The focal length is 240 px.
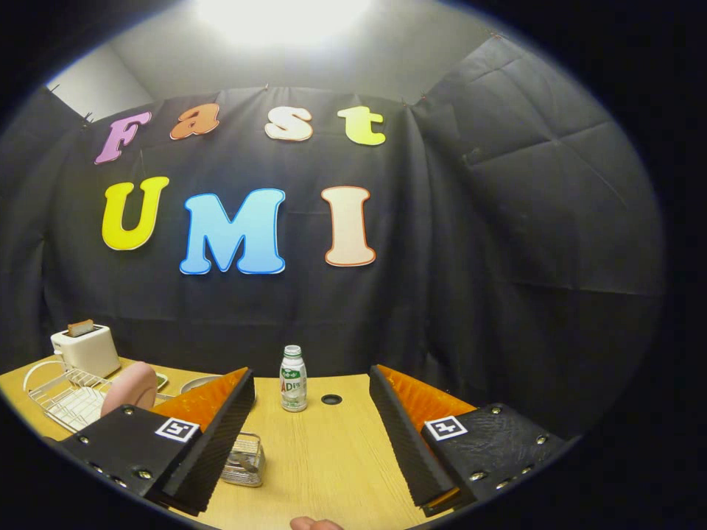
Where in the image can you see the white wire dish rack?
(57,394)

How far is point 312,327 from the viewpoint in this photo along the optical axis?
0.714 meters

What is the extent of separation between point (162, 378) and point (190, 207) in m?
0.626

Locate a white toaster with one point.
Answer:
(86,348)

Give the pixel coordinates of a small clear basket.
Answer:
[247,453]

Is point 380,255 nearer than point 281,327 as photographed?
No

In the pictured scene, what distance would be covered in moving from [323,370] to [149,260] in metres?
0.720

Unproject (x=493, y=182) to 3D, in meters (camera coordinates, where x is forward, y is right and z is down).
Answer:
(0.592, 0.428, -0.281)

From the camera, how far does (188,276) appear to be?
2.026 ft

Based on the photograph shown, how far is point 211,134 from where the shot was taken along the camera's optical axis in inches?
25.82

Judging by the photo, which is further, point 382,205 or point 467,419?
point 382,205

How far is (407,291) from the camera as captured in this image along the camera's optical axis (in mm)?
826

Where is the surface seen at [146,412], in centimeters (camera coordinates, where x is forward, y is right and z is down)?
(5.0, -7.9, 6.8)

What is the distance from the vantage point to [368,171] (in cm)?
80.7

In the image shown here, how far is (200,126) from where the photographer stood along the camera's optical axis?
2.112 ft

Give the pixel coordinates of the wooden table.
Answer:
(323, 456)

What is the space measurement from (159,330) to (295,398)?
0.528 m

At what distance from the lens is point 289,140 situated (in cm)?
73.7

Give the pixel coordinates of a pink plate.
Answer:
(129, 389)

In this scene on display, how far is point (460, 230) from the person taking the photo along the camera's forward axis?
741 mm

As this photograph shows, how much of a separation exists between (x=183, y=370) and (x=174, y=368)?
3.9 centimetres

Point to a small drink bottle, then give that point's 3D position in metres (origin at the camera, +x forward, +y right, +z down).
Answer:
[293,379], at (0.450, -0.120, 0.281)

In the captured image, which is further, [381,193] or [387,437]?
[381,193]
